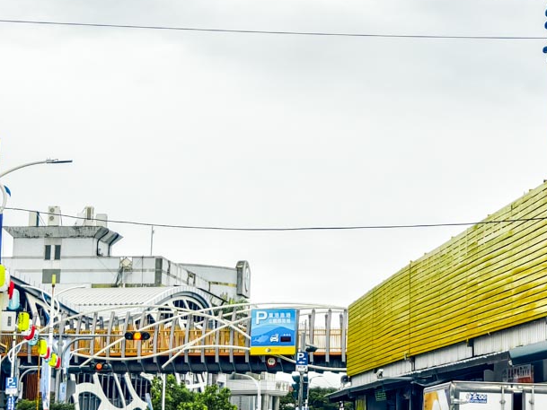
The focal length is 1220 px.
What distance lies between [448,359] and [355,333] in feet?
74.4

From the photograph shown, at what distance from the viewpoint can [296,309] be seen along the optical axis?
69223mm

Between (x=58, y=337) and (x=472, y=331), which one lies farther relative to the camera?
(x=58, y=337)

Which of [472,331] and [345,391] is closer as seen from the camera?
[472,331]

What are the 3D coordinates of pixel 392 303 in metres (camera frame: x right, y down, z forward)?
(5.02, 4.18, 51.39)

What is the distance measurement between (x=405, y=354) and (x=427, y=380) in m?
3.21

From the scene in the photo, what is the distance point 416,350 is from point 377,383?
382 cm

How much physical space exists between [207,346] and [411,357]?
30.2 meters

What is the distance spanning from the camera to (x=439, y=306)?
136ft

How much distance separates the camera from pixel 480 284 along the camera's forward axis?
35994mm

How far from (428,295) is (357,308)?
1946 centimetres

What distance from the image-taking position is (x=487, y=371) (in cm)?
3832

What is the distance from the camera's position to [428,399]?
18631mm

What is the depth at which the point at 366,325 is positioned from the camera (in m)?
59.3

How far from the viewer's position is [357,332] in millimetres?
62004

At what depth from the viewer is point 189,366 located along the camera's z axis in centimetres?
7895

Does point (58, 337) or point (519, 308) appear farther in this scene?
point (58, 337)

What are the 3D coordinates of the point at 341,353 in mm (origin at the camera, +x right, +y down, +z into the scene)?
(4160, 9080, 74096)

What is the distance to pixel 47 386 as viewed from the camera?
6748cm

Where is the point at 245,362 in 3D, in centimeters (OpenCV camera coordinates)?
(-174, 992, 7708)

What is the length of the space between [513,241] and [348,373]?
111 feet
